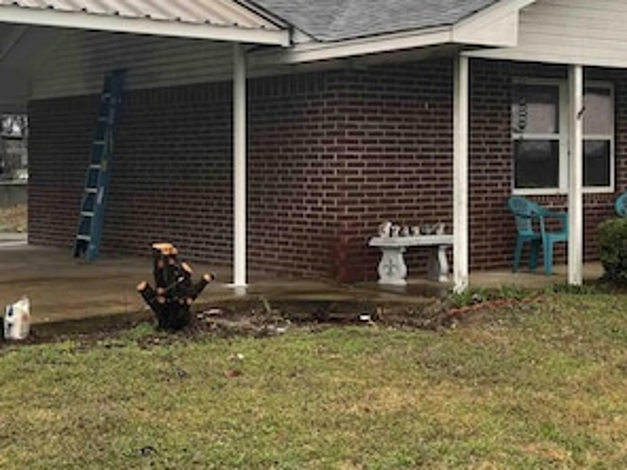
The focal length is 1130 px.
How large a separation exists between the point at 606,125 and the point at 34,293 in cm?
686

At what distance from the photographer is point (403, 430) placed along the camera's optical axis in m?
5.88

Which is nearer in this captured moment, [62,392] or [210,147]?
[62,392]

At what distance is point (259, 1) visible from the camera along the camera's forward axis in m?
11.2

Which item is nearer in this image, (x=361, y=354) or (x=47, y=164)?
(x=361, y=354)

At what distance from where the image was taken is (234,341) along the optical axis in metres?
8.17

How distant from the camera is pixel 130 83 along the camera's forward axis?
14.1m

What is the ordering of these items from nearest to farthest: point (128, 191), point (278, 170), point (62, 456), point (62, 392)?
point (62, 456) → point (62, 392) → point (278, 170) → point (128, 191)

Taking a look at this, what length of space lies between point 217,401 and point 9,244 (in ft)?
37.4

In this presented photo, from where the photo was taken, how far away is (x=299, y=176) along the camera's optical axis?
11.6 metres

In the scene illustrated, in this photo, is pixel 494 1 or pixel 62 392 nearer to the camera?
pixel 62 392

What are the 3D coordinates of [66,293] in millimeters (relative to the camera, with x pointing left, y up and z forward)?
(2366, -556, 10817)

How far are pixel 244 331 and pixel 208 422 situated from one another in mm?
2684

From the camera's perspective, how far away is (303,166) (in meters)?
11.6

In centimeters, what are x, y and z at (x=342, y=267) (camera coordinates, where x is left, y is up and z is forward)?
(-28, -32, 1132)

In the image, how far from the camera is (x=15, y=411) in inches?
246

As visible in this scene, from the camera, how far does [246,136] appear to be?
12.4 m

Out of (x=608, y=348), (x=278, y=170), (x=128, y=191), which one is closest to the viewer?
(x=608, y=348)

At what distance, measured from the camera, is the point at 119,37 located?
14.1 meters

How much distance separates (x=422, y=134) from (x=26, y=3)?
4.66 meters

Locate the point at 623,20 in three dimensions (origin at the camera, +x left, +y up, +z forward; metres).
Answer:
(-3.23, 2.24, 11.76)

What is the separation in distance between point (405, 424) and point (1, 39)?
428 inches

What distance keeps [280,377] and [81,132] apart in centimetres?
914
